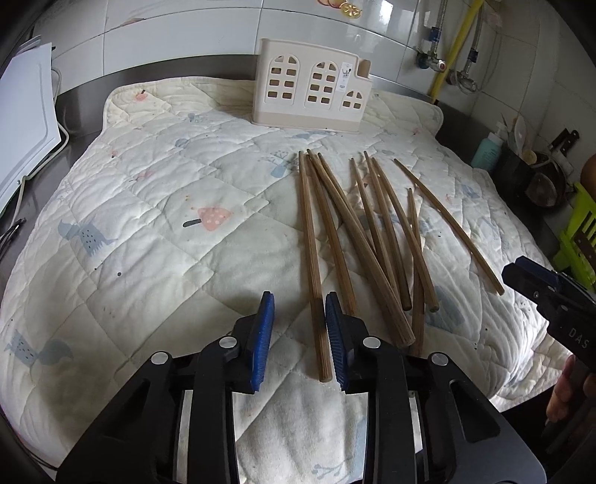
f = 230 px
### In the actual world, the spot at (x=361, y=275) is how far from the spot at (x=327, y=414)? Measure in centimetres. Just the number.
9.6

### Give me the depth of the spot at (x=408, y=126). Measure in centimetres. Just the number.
47.7

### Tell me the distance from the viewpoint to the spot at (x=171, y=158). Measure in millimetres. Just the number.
223

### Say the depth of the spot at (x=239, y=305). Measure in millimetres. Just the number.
127

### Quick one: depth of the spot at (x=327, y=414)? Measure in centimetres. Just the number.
9.1

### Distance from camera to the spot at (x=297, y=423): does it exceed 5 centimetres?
Yes.

